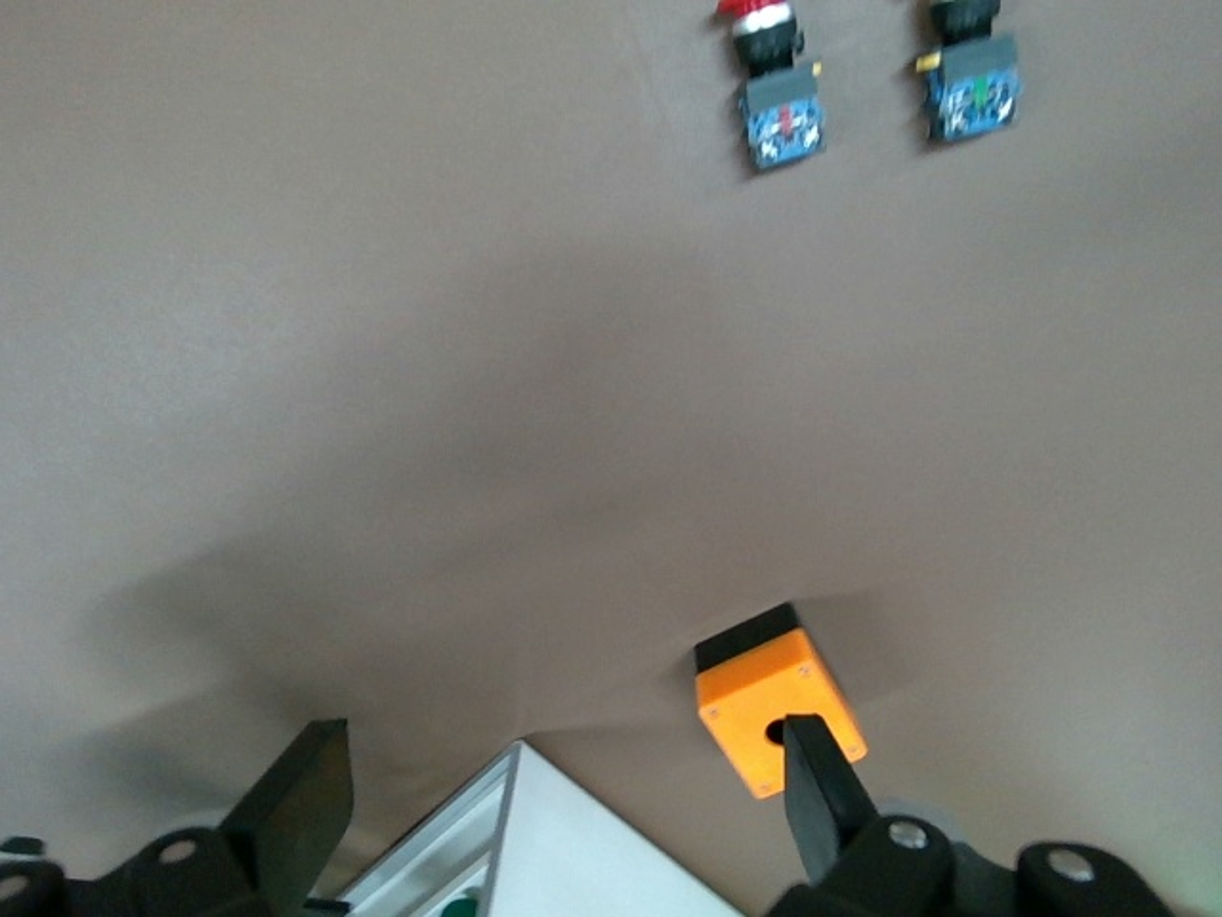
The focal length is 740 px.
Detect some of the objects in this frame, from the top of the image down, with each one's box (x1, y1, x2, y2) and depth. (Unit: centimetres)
1. small toy figure: [718, 0, 823, 170]; 34.0 cm
2. small toy figure: [915, 0, 1022, 141]; 33.1 cm
3. orange block: [697, 606, 867, 799]; 42.2 cm

